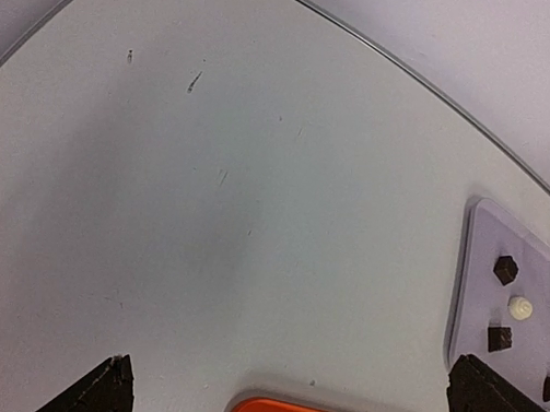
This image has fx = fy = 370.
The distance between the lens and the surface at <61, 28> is 0.270 m.
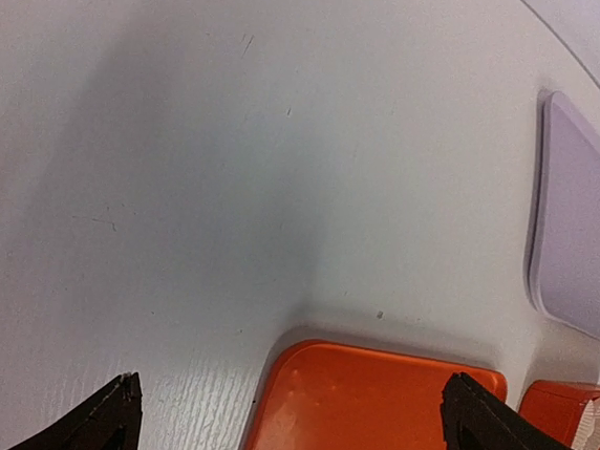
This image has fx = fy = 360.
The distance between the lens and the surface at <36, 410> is 0.127 m.
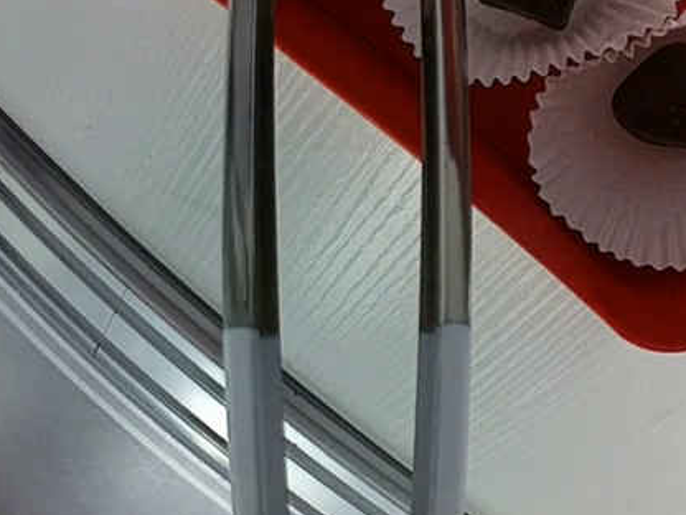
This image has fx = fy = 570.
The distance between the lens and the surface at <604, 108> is 0.146 m.
